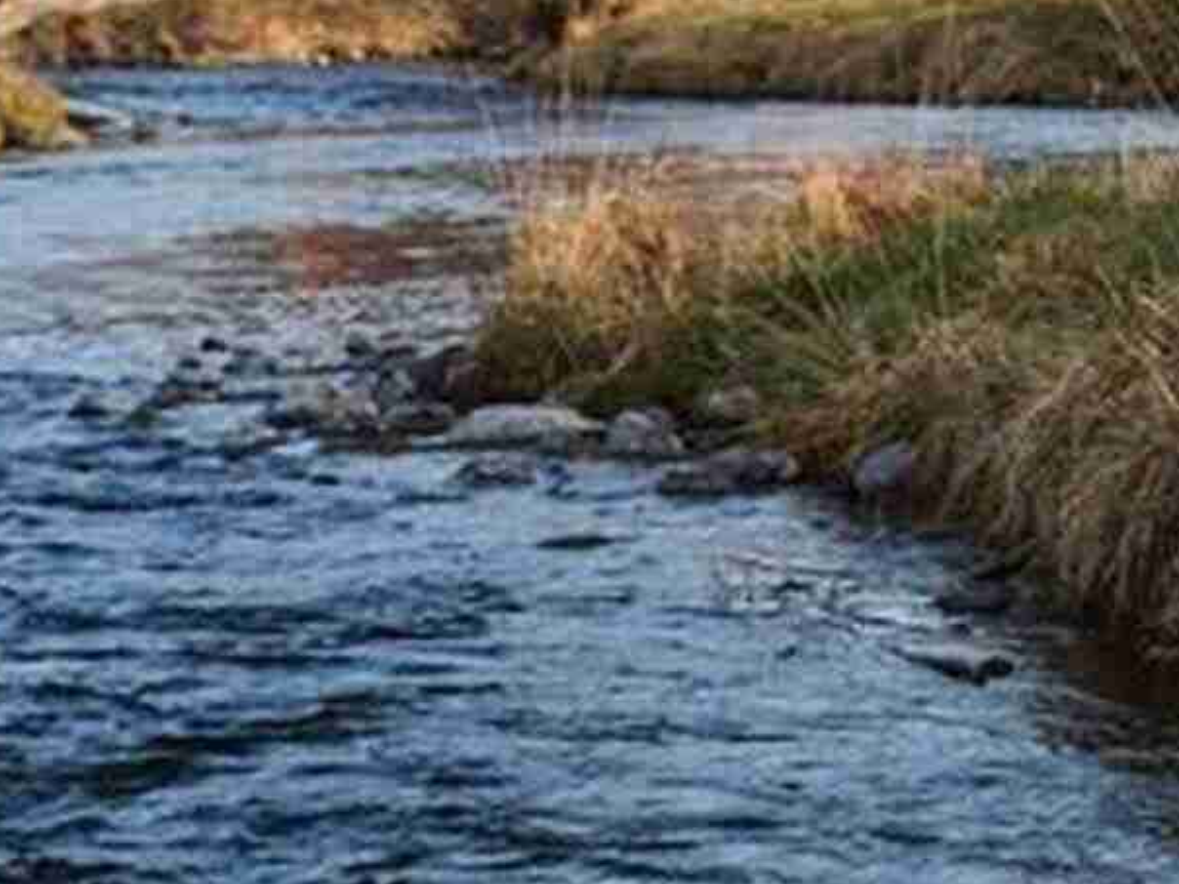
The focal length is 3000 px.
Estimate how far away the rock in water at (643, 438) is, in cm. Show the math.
Edges: (603, 438), (682, 438)
True span ≈ 34.5 cm
Span in pixels = 682 − 603 = 79 px
Distance from the camera = focal length × true span / span in pixels = 3000 × 34.5 / 79 = 1310.1 cm
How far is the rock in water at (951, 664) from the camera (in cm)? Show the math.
Edges: (900, 655), (1015, 668)
True span ≈ 36.4 cm
Span in pixels = √((1015 − 900)² + (668 − 655)²) = 116 px
Distance from the camera = focal length × true span / span in pixels = 3000 × 36.4 / 116 = 941.4 cm
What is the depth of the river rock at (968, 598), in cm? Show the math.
Edges: (934, 596), (1013, 596)
True span ≈ 27.1 cm
Span in pixels = 1013 − 934 = 79 px
Distance from the camera = focal length × true span / span in pixels = 3000 × 27.1 / 79 = 1029.1 cm
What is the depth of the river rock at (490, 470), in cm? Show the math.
Edges: (454, 470), (538, 470)
True span ≈ 35.1 cm
Span in pixels = 538 − 454 = 84 px
Distance from the camera = focal length × true span / span in pixels = 3000 × 35.1 / 84 = 1253.6 cm
